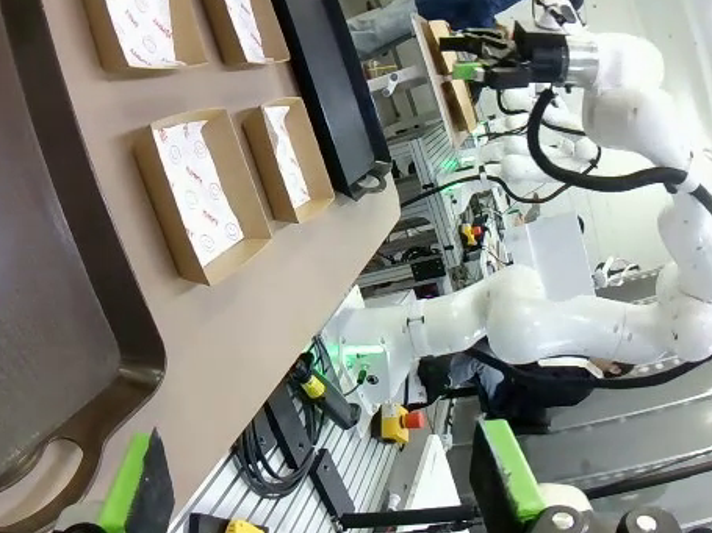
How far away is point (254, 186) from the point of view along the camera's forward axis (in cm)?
56.3

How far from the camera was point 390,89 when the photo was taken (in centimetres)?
273.7

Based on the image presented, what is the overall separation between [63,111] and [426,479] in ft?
3.805

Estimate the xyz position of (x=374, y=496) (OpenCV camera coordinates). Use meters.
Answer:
(0.040, 0.468, 1.088)

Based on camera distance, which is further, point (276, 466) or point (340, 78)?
point (340, 78)

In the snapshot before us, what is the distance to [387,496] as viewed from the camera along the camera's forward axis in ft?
3.732

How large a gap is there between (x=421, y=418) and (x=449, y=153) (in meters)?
2.003

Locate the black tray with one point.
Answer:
(327, 75)

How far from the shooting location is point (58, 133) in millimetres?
342

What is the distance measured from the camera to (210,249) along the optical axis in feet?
1.694

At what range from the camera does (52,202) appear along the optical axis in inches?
13.51

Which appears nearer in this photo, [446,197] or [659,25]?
[446,197]

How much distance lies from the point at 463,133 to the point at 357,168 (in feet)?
6.062

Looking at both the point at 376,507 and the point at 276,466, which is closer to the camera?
the point at 276,466

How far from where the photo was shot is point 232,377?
0.503 metres

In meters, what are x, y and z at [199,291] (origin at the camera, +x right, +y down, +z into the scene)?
(-0.139, 0.023, 0.489)

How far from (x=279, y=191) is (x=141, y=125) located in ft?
0.684

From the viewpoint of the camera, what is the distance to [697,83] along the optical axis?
3455 mm
